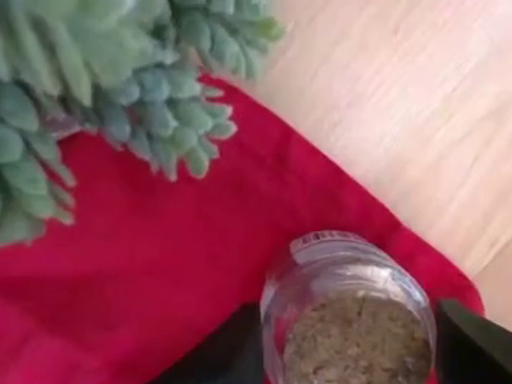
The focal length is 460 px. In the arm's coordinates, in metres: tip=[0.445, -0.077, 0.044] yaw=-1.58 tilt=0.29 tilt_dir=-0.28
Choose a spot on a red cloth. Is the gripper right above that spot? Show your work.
Red cloth: at (26, 331)
Where the gripper would land: (340, 328)
Error right in the picture ≈ -0.082 m
Error up in the picture ≈ -0.005 m
Picture right, in the arm's axes = (cos(yaw), sin(yaw)) = (cos(-1.58), sin(-1.58)) = (-0.009, -1.000)
Picture up, in the arm's axes = (-sin(yaw), cos(yaw)) = (1.000, -0.009)
Move = error right × picture right + error up × picture up = -0.082 × (-0.009, -1.000) + (-0.005) × (1.000, -0.009) = (-0.004, 0.082) m
New position = tip + move = (0.445, -0.077) + (-0.004, 0.082) = (0.441, 0.005) m
Distance to move = √((-0.004)² + 0.082²) = 0.082 m
Lined up (within 0.02 m)? 0.082 ≥ 0.02, so no
